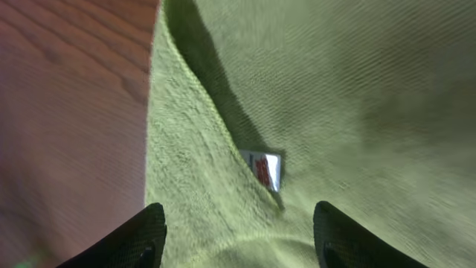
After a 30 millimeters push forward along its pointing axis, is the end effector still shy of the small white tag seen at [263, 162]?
Yep
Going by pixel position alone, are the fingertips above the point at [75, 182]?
Nope
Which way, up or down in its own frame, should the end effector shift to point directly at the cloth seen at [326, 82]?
Up
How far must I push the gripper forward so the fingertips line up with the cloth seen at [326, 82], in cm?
About 5.1 centimeters
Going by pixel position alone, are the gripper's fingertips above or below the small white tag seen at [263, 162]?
Below
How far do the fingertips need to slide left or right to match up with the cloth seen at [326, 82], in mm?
Right 46 millimeters
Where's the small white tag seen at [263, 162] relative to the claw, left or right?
Right
